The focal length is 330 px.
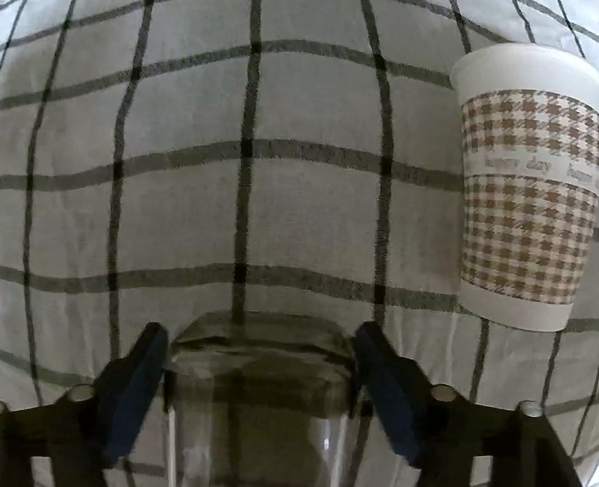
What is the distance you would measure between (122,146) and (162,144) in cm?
2.1

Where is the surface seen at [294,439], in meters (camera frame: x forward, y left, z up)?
(0.096, 0.000, -0.065)

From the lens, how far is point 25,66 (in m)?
0.13

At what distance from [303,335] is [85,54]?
0.18m

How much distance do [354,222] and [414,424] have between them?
80mm

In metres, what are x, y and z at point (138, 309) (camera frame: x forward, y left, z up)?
(0.129, 0.069, -0.029)

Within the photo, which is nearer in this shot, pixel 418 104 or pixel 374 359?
pixel 374 359

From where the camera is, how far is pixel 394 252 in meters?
0.13

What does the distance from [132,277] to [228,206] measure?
0.05 meters

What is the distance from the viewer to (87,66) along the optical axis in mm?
132

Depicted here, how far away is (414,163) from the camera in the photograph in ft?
0.42

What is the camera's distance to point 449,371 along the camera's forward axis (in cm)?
12.8

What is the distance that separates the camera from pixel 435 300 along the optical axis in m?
0.13

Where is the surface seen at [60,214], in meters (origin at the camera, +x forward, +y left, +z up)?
(0.130, 0.116, 0.014)

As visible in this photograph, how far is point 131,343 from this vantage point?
129mm

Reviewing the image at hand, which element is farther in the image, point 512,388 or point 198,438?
point 512,388

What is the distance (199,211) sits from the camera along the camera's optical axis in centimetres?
13.0

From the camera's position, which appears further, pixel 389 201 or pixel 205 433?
pixel 389 201

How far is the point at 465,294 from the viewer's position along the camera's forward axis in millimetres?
116

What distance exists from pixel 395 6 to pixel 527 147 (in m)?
0.10

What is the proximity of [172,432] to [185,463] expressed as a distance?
0.01 m
